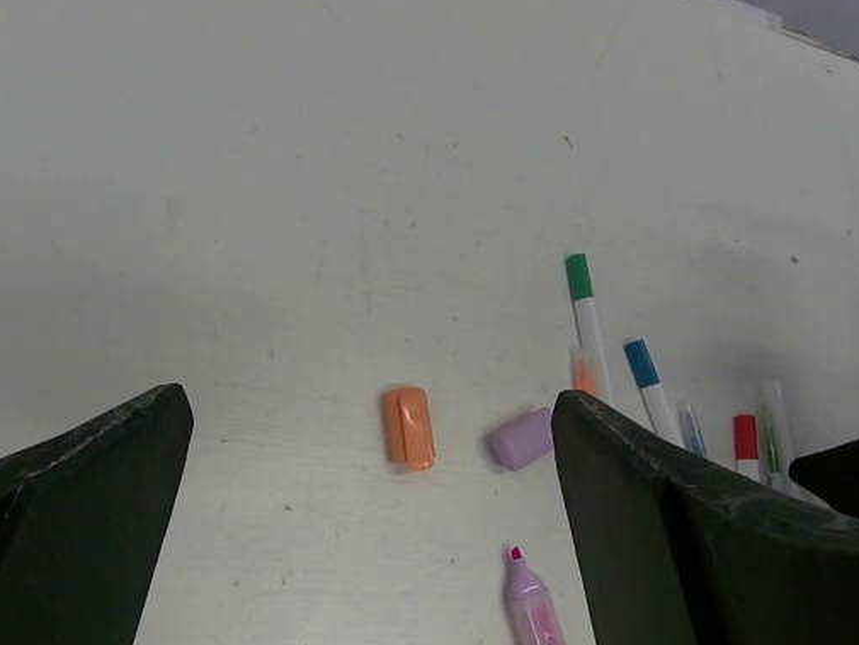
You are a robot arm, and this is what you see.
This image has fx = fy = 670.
Along the approach vector, what's the offset from the TCP to the purple eraser located at (519, 441)? No need to be exact.
11 cm

Could you estimate how far the orange eraser located at (407, 414) is from the fingertips of the gripper? No need to be exact.
21 cm

Left/right offset of the purple eraser located at (519, 441) with respect to the end effector? No need to be exact.
right: 8 cm

How far forward is the pink marker located at (531, 606), measured from the fingertips along where the gripper points? No need to be exact.
3 cm

How far left or right of the fingertips is the pink marker located at (531, 606)? No need to be exact.
right: 8 cm

